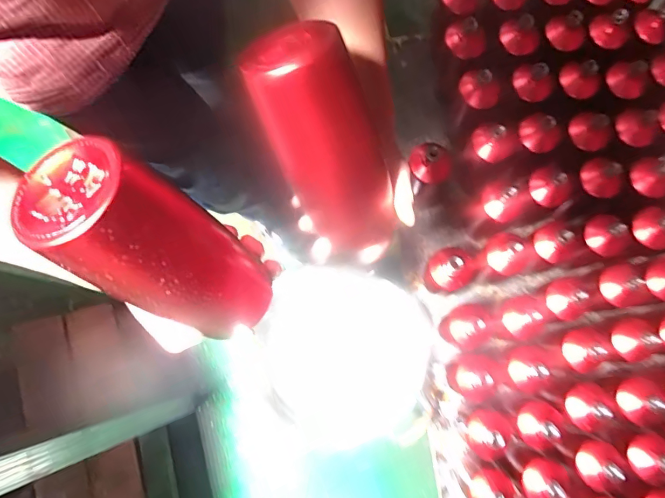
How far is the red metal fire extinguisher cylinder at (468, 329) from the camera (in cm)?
81.6
